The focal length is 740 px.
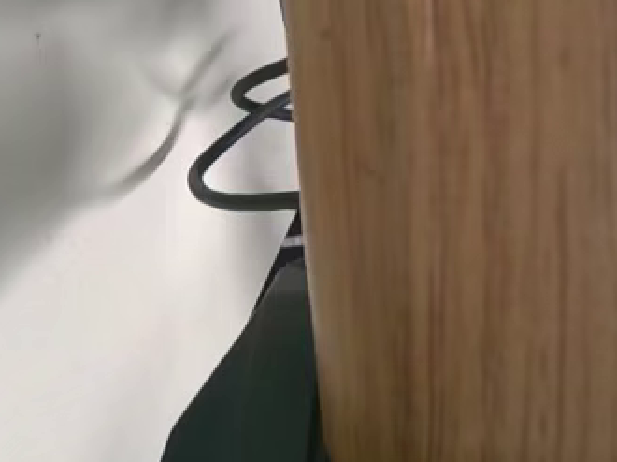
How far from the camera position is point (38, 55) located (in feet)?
0.581

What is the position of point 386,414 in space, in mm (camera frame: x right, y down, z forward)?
(6, 14, 56)

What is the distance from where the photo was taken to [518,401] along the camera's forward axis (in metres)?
0.053

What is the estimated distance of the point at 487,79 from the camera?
0.162 feet

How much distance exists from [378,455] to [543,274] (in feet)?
0.062

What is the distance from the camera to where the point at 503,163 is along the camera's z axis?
0.050m

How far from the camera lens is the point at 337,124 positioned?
2.06 inches

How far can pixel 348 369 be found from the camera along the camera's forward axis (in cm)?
5.6

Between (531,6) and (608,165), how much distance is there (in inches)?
0.48

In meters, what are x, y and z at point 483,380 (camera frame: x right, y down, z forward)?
(0.013, 0.011, 0.053)

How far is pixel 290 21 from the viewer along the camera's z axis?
5.4 centimetres

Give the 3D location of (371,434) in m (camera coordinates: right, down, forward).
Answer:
(0.005, 0.016, 0.057)

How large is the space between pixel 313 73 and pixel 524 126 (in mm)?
15

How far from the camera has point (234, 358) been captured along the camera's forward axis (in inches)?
2.79

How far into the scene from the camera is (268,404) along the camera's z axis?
6.3 centimetres
